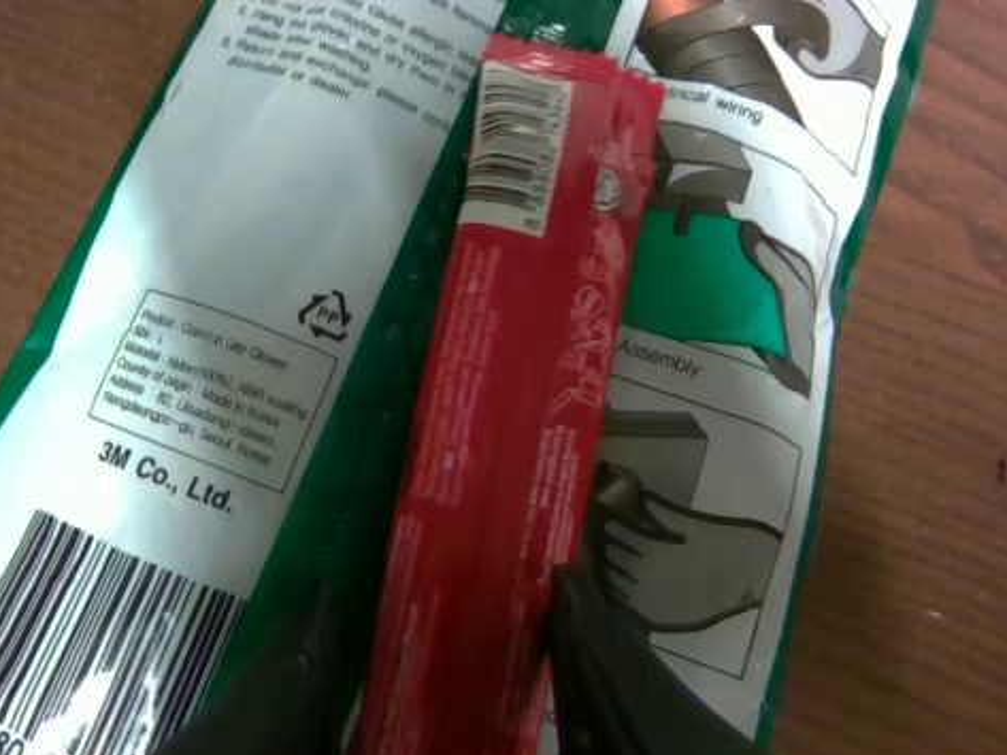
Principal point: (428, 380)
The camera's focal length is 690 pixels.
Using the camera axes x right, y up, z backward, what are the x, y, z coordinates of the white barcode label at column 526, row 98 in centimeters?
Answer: [1.7, 4.7, -11.6]
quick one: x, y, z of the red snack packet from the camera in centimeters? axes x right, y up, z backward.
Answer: [2.1, 3.4, -11.0]
